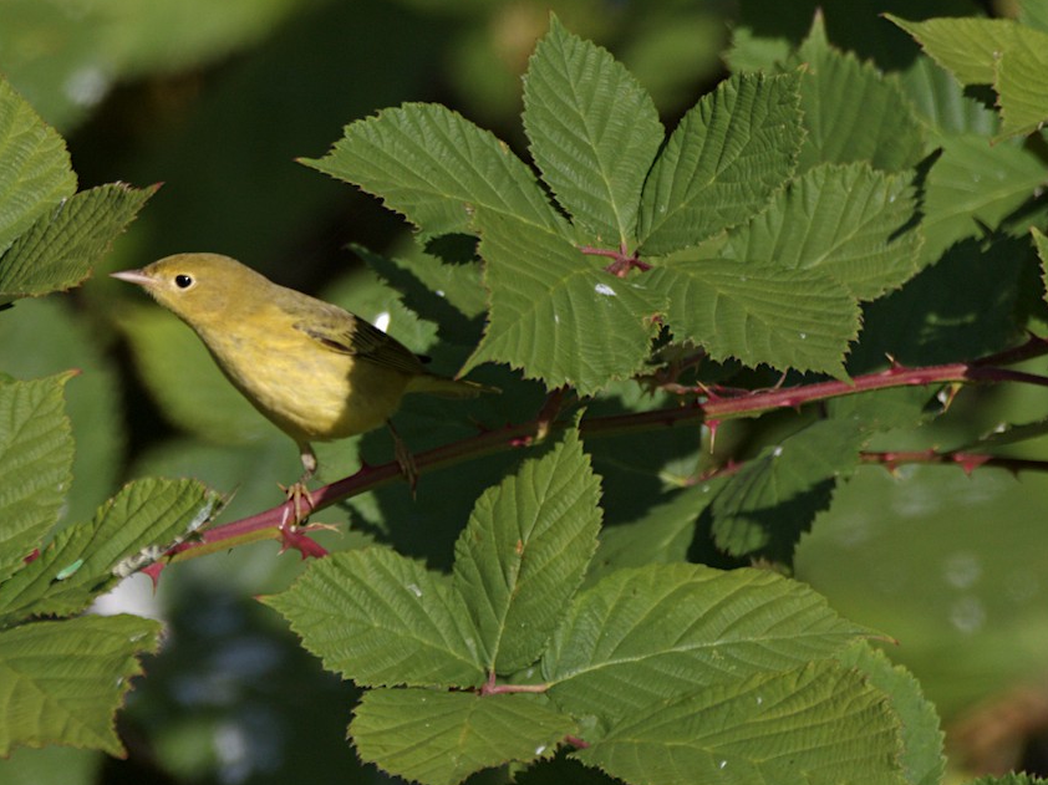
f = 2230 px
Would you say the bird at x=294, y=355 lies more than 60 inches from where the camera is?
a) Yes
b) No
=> b)
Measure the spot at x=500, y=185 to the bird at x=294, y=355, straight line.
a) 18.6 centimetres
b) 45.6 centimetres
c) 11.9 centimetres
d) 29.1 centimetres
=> a)
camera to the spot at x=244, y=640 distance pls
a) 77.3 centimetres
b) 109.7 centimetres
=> a)
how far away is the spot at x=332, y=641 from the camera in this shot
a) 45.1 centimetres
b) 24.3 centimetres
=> a)
